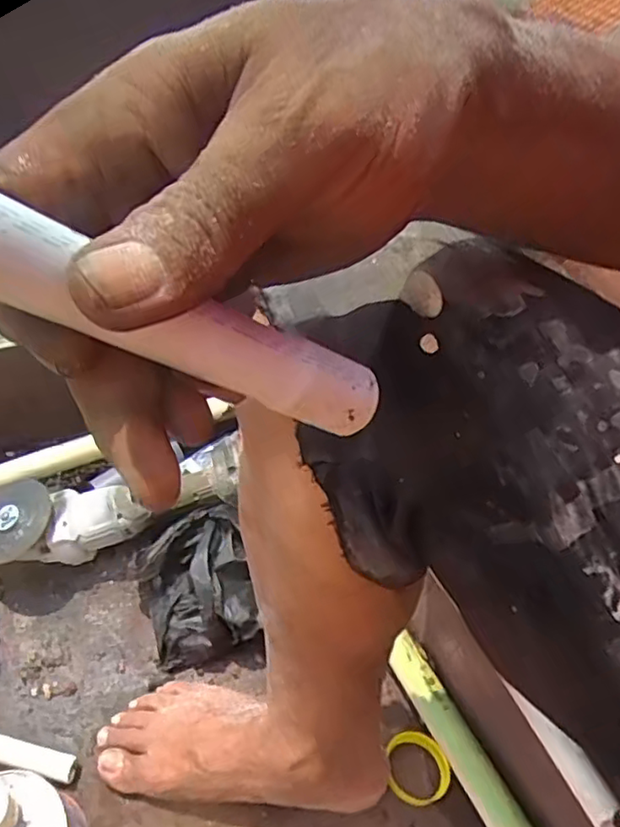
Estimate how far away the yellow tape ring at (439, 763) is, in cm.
56.6
